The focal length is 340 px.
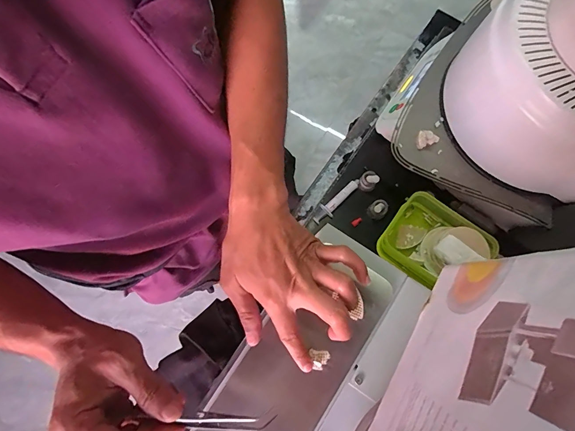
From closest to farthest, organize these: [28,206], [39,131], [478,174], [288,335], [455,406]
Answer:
1. [455,406]
2. [39,131]
3. [28,206]
4. [288,335]
5. [478,174]

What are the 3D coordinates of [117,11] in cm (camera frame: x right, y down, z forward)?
(-10.2, -12.4, 21.2)

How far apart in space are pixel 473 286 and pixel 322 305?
140 mm

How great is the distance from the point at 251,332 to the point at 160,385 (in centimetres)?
8.6

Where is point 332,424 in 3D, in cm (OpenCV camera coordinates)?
(4.7, 21.7, 34.8)

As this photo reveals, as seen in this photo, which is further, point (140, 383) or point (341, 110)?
point (341, 110)

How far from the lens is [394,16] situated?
1500mm

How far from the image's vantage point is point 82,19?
0.666 ft

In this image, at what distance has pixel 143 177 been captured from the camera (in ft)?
1.054

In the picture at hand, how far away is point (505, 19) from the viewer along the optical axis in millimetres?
371

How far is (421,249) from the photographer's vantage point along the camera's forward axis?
1.586 feet

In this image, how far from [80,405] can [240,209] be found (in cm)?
19.1

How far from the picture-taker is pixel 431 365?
18.2cm

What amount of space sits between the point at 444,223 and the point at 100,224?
0.448 metres

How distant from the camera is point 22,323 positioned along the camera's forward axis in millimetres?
313

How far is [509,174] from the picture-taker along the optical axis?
0.427 m

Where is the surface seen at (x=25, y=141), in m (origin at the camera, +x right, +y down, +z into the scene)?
(-0.164, -0.047, 0.224)

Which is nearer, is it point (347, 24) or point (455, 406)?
point (455, 406)

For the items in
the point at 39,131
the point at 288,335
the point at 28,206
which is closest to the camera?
the point at 39,131

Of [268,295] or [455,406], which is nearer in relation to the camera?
[455,406]

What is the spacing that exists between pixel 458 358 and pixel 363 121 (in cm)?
56.2

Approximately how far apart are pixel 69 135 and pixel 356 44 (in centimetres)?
154.3

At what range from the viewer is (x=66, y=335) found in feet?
1.022
